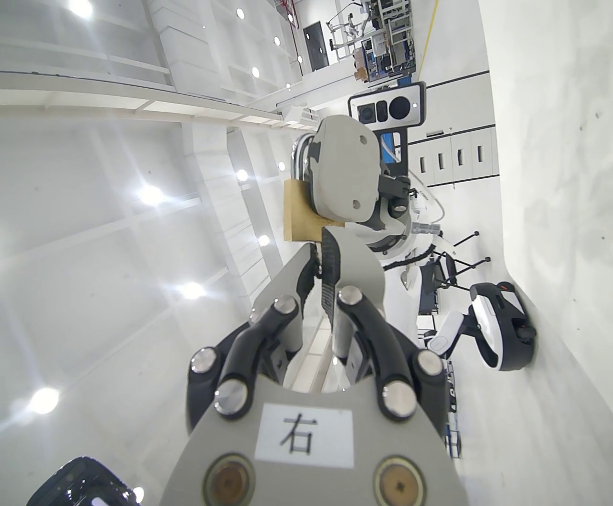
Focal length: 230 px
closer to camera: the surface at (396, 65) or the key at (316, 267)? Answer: the key at (316, 267)
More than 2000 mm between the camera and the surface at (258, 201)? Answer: yep
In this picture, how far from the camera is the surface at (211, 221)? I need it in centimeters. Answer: 392.3 cm
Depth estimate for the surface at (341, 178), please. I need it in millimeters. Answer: 121 mm
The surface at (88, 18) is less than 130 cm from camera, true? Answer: nope
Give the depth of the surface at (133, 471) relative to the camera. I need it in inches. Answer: 104.4 in
